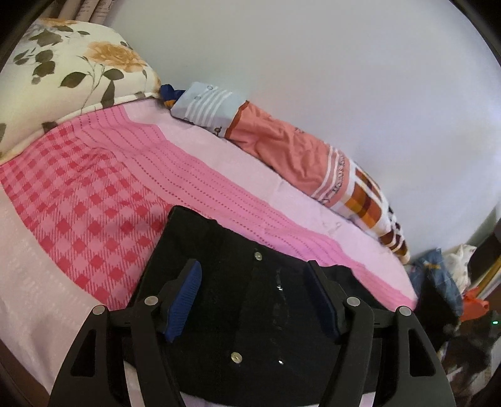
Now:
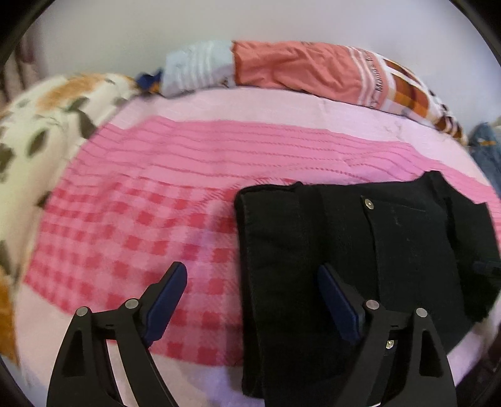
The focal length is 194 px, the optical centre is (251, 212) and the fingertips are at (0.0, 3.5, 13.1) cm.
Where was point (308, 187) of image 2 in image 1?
[219, 226]
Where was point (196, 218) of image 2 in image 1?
[142, 209]
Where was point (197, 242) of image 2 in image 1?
[134, 224]
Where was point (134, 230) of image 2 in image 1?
[100, 192]
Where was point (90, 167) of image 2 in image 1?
[92, 129]
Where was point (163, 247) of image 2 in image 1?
[113, 213]
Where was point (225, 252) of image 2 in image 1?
[147, 241]
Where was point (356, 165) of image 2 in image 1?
[271, 235]
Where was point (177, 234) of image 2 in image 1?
[125, 211]
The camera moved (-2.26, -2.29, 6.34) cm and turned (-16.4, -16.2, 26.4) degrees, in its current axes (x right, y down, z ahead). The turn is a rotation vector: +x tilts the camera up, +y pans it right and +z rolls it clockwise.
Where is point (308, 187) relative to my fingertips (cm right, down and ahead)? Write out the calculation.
Same point in image 1: (219, 226)
Lens distortion: small
With the camera's turn undone = (219, 226) rotated by (16.4, 16.2, -26.4) degrees = (269, 172)
Disparity in x = 269 − 308 = -39 px
Pixels from centre = 269 − 251 = 18 px
Depth = (focal length × move right − pixels from centre × move ahead) / disparity = (194 × (-2.26) − 18 × 6.34) / (-39) = (-438.44 − 114.12) / (-39) = -552.56 / (-39) = 14.2 cm
Right of the camera = (x − centre x) × depth / focal length = (308 − 251) × 14.2 / 194 = 4.2 cm
Down from the camera = (y − centre y) × depth / focal length = (187 − 212) × 14.2 / 194 = -1.8 cm
Offset = (right, down, depth) − fingertips = (4.2, -1.8, 14.2) − (0.0, 3.5, 13.1) = (4.2, -5.3, 1.1) cm
Between the fingers? no
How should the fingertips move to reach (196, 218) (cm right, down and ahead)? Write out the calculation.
Same point in image 1: (142, 209)
Lens distortion: too large to triangulate
Depth ≈ 15.2 cm
Right of the camera = (x − centre x) × depth / focal length = (196 − 251) × 15.2 / 194 = -4.3 cm
Down from the camera = (y − centre y) × depth / focal length = (218 − 212) × 15.2 / 194 = 0.5 cm
Offset = (right, down, depth) − fingertips = (-4.3, 0.5, 15.2) − (0.0, 3.5, 13.1) = (-4.3, -3.0, 2.1) cm
Between the fingers? no
